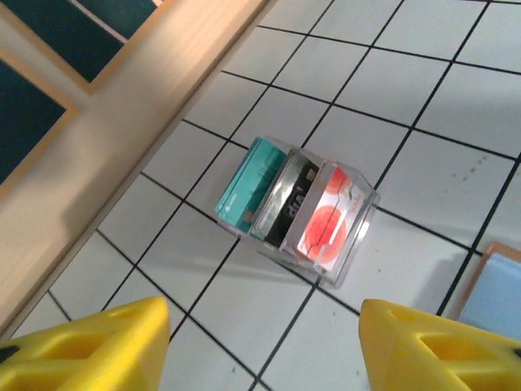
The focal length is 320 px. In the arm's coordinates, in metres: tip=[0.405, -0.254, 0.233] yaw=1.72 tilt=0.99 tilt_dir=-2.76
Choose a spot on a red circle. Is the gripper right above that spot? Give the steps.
Red circle: at (326, 221)
Where the gripper would land: (348, 350)
Error right in the image ~ -0.002 m
Error up in the image ~ 0.105 m
Image right, in the arm's axes = (cos(yaw), sin(yaw)) = (cos(1.72), sin(1.72)) = (-0.149, 0.989)
Image up, in the arm's axes = (-sin(yaw), cos(yaw)) = (-0.989, -0.149)
Move = error right * image right + error up * image up = -0.002 * (-0.149, 0.989) + 0.105 * (-0.989, -0.149) = (-0.104, -0.018) m
Goal = tip + move = (0.405, -0.254) + (-0.104, -0.018) = (0.301, -0.272) m
Distance to move = sqrt((-0.104)**2 + (-0.018)**2) = 0.106 m
Lined up (within 0.02 m)? 0.106 >= 0.02, so no
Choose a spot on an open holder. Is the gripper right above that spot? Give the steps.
Open holder: at (492, 284)
Where the gripper would land: (348, 350)
Error right in the image ~ 0.119 m
Error up in the image ~ 0.046 m
Image right, in the arm's axes = (cos(yaw), sin(yaw)) = (cos(1.72), sin(1.72)) = (-0.149, 0.989)
Image up, in the arm's axes = (-sin(yaw), cos(yaw)) = (-0.989, -0.149)
Move = error right * image right + error up * image up = 0.119 * (-0.149, 0.989) + 0.046 * (-0.989, -0.149) = (-0.063, 0.111) m
Goal = tip + move = (0.405, -0.254) + (-0.063, 0.111) = (0.342, -0.143) m
Distance to move = sqrt((-0.063)**2 + 0.111**2) = 0.128 m
Lined up (within 0.02 m)? 0.128 >= 0.02, so no
